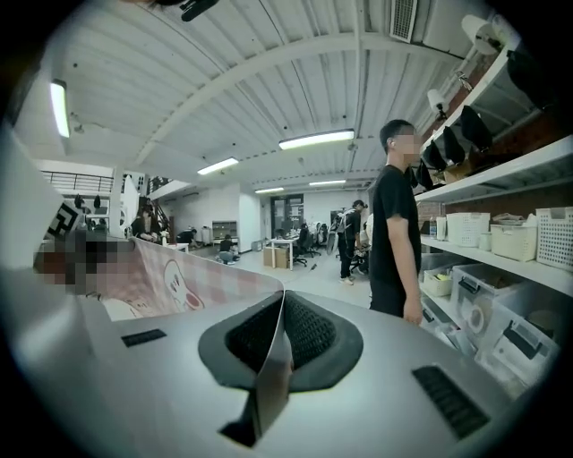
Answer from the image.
<question>Length of the straight line joining the point at 207,155 and the point at 317,232, in m? A rough figure will do.</question>
<answer>3.9 meters.</answer>
<question>Please report the distance between the lens and the point at 207,155. [m] A rough figure will do.</question>
<answer>2.7 meters.</answer>
<question>Distance of the point at 235,166 from the lens, in m? A rough figure will do.</question>
<answer>3.6 meters.</answer>
<question>What's the distance to the point at 199,220 from the camera position, in m? A rough figure will do.</question>
<answer>5.3 meters.</answer>
<question>The point at 199,113 or the point at 274,265: which one is farther away from the camera?</question>
<answer>The point at 274,265.</answer>
<question>camera to the point at 243,247 distance pls
[m] A rough figure will do.</question>
<answer>5.0 meters.</answer>
